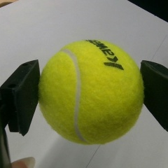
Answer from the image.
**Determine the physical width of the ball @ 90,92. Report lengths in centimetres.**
5.5 cm.

